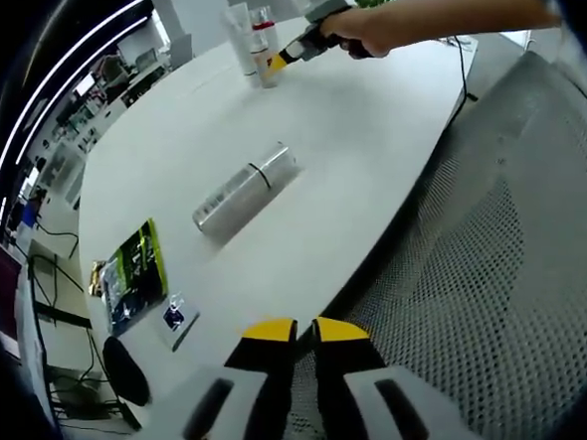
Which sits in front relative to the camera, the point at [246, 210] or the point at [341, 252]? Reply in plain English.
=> Going with the point at [341, 252].
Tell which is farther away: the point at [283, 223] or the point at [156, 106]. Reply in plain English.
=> The point at [156, 106] is deeper.
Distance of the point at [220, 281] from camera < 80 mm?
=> no
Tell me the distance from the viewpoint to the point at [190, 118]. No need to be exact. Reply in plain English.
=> Around 358 mm.
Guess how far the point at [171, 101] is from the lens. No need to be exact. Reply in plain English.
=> Its depth is about 461 mm.
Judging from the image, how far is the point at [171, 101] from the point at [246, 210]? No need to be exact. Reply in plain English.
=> Best guess: 518 mm.
